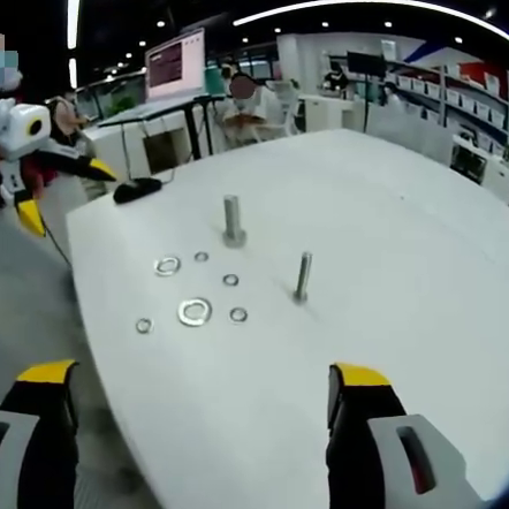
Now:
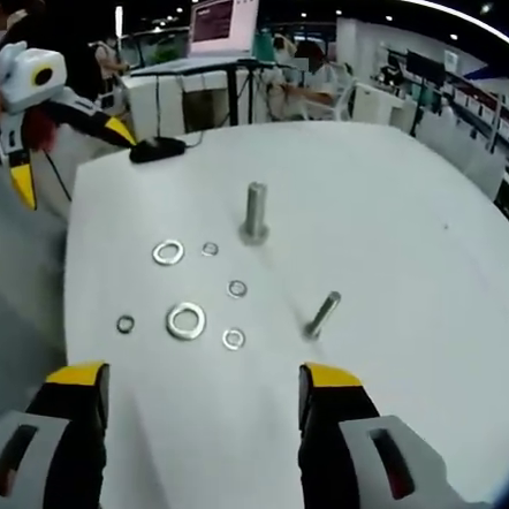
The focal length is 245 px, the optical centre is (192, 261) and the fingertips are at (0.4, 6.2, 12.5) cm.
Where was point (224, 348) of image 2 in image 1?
[231, 325]
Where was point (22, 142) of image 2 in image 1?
[23, 183]
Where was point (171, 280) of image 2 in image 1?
[173, 285]
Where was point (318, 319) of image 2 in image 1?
[301, 282]
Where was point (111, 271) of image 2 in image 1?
[120, 289]
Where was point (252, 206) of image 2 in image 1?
[230, 214]
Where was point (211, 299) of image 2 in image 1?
[211, 292]
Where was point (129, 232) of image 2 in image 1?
[129, 257]
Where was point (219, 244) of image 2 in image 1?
[208, 252]
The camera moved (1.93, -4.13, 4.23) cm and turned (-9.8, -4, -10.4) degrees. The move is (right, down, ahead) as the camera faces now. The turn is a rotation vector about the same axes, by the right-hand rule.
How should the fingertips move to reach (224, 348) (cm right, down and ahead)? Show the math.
Same point in image 1: (231, 325)
Lens distortion: small
With the camera's turn undone = (231, 325) rotated by (9.8, 4, 10.4) degrees = (239, 290)
Shift in y = 290 - 348 = -58 px
Pixels from centre = 290 - 261 = 29 px
Depth = (focal length × move down - pixels from centre × move ahead) / shift = (245 × (-4.13) - 29 × 4.23) / (-58) = (-1011.85 - 122.67) / (-58) = -1134.52 / (-58) = 19.6 cm
Right of the camera ≈ 2.7 cm
Down from the camera ≈ 7.3 cm
From the fingertips = (right, down, depth) - fingertips = (2.7, 7.3, 19.6) - (0.4, 6.2, 12.5) = (2.3, 1.1, 7.1) cm
Between the fingers? no
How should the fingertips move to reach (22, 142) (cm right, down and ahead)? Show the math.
Same point in image 1: (23, 183)
Lens distortion: too large to triangulate
Estimated depth ≈ 18.7 cm
Right of the camera ≈ -17.7 cm
Down from the camera ≈ -12.4 cm
From the fingertips = (right, down, depth) - fingertips = (-17.7, -12.4, 18.7) - (0.4, 6.2, 12.5) = (-18.1, -18.6, 6.2) cm
Between the fingers? no
